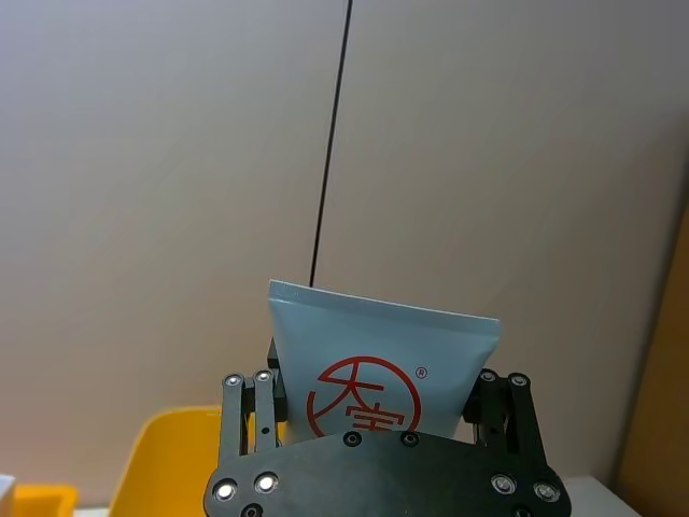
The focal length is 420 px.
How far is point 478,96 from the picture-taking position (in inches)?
16.75

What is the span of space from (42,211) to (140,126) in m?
0.107

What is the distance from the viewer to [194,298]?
0.394 m

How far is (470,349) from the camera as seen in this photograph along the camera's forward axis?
5.54 inches

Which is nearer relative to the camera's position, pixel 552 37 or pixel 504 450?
pixel 504 450

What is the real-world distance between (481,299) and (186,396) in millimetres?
324

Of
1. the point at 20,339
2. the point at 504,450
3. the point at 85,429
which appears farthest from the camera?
the point at 85,429

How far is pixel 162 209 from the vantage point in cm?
37.2

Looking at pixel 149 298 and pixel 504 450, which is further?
pixel 149 298

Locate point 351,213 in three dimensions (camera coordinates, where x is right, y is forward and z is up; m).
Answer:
(0.005, 0.417, 0.044)

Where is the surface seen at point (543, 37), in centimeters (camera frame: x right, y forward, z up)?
(20.2, 43.0, 22.7)

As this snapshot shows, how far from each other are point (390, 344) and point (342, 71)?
32.1cm

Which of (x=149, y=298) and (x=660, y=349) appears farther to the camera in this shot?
(x=660, y=349)

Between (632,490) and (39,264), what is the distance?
72.0cm

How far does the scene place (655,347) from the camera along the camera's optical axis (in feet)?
1.724

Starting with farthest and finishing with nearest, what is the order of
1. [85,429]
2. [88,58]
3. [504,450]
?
[85,429]
[88,58]
[504,450]

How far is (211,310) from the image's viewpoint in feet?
1.312

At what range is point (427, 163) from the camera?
426 mm

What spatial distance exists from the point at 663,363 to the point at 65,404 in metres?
0.658

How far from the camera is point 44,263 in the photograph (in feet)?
1.167

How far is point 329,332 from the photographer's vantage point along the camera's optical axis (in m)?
0.142

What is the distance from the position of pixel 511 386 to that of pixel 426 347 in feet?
0.108

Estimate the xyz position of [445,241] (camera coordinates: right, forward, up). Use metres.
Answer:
(0.104, 0.447, 0.018)
